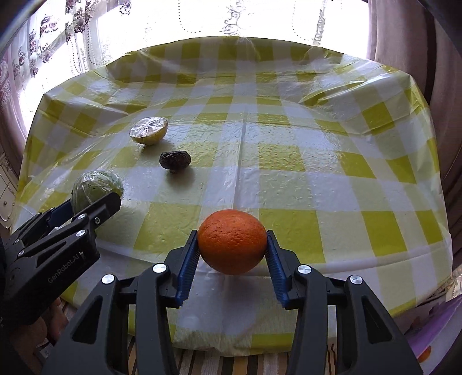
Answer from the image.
Give an estimate of the distance between the dark wrinkled fruit at pixel (175, 161) and the table at pixel (318, 150).
Options: 19.0 cm | 12.7 cm | 5.7 cm | 8.5 cm
-> 19.0 cm
Which is closer: the table at pixel (318, 150), the dark wrinkled fruit at pixel (175, 161)?
Options: the table | the dark wrinkled fruit
-> the dark wrinkled fruit
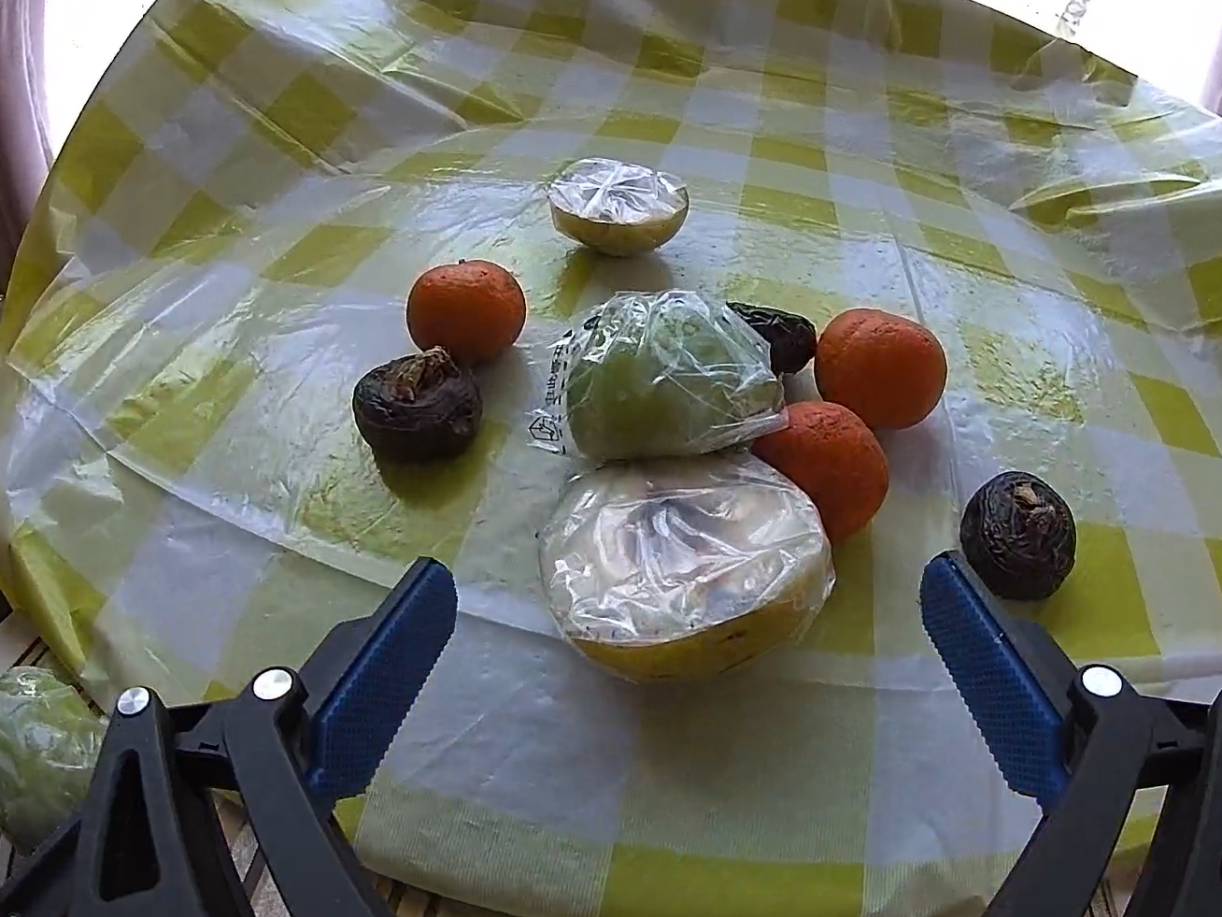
Give an estimate of the distance between the yellow checked plastic cloth at pixel (874, 763) and the wrapped green fruit at pixel (670, 380).
Options: 7.1 cm | 10.7 cm | 4.7 cm
-> 10.7 cm
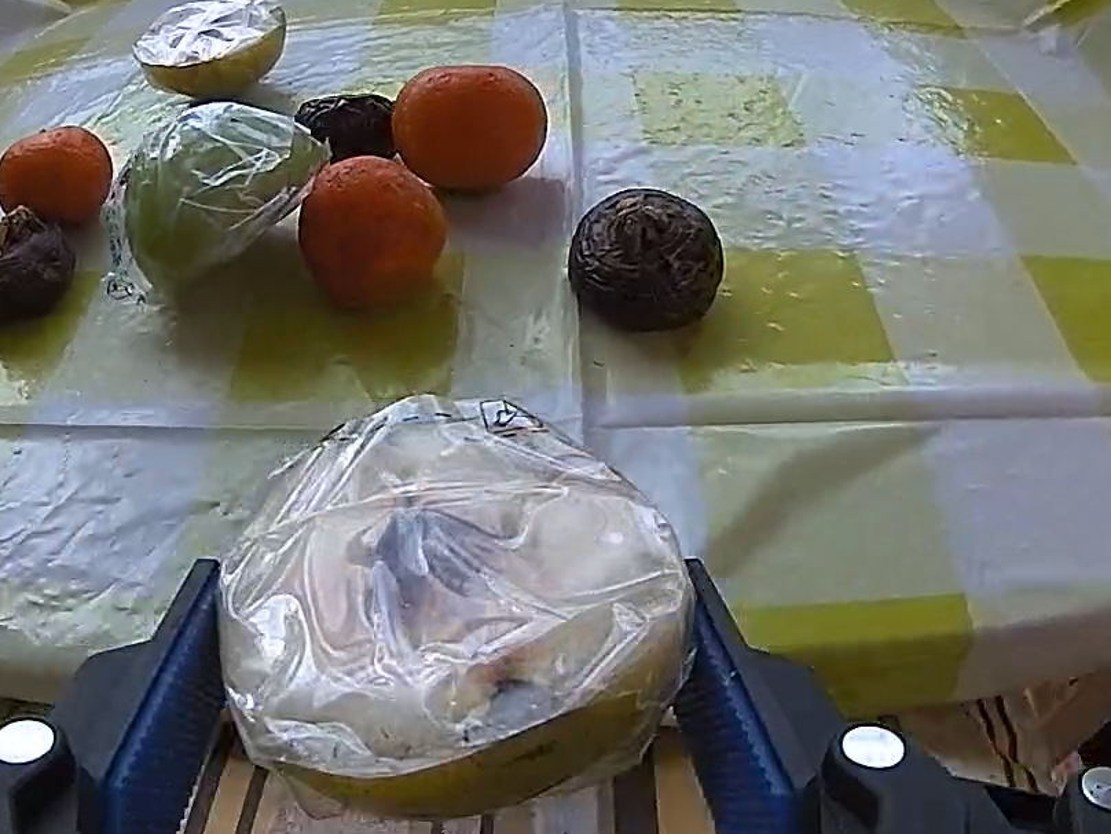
Give an estimate of the distance between the wrapped green fruit at pixel (215, 207) and the plastic-wrapped half yellow fruit at pixel (451, 599).
Options: 6.8 cm | 14.0 cm
-> 14.0 cm
